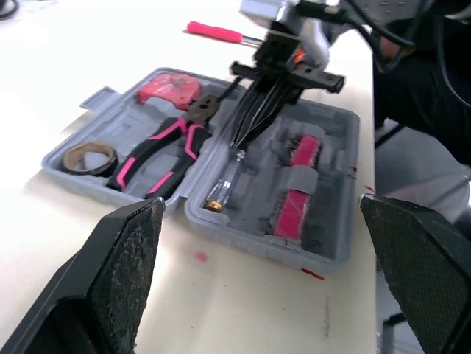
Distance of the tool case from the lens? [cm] 28.1 centimeters
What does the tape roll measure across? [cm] 4.2 centimeters
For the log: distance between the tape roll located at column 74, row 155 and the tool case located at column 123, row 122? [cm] 6.2 centimeters
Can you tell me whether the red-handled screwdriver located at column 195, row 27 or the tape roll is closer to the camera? the tape roll
